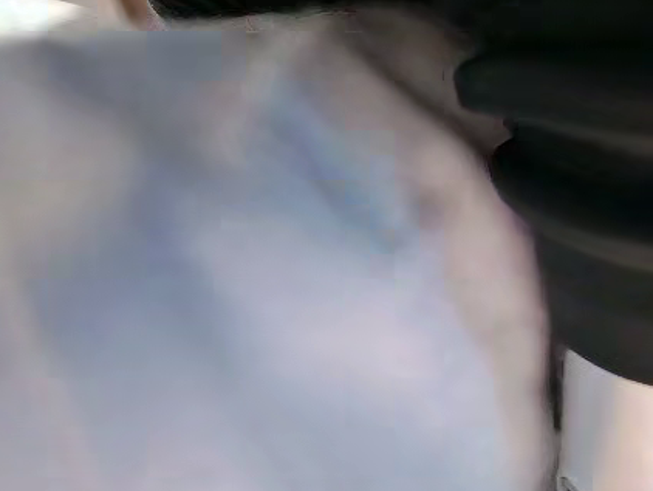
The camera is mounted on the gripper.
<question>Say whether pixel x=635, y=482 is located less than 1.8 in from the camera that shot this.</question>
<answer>No.</answer>
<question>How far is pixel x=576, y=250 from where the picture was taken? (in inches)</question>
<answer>2.9 in.</answer>
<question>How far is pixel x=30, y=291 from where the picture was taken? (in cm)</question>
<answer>11.6 cm.</answer>
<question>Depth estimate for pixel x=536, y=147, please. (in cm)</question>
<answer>7.8 cm.</answer>
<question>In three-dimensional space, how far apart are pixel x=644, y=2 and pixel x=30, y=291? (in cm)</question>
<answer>12.5 cm.</answer>
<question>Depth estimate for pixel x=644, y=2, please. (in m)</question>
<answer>0.056 m.</answer>
